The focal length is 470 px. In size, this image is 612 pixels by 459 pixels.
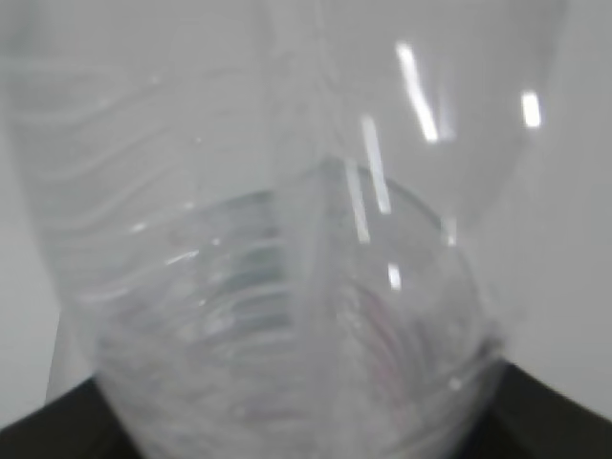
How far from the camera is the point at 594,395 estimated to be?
33.2 cm

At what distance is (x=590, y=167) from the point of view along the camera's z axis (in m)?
0.352

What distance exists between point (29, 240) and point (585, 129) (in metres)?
0.473

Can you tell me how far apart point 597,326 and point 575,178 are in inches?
4.27

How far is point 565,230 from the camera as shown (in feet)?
1.157

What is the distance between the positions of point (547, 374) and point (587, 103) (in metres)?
0.207

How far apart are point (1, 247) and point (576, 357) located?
451 millimetres

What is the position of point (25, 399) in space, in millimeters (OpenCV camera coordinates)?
(-240, 159, 400)

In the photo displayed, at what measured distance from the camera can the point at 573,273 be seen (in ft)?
1.125

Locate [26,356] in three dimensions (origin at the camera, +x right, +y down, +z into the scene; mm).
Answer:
(-242, 124, 406)

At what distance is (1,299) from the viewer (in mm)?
383

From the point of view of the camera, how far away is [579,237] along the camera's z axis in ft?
1.135

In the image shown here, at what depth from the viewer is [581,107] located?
1.202 ft

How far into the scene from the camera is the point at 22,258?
0.411 meters

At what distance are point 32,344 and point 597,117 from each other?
501 millimetres

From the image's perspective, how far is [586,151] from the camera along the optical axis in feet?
1.167

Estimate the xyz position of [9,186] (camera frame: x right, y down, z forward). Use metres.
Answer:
(-0.255, -0.021, 0.403)
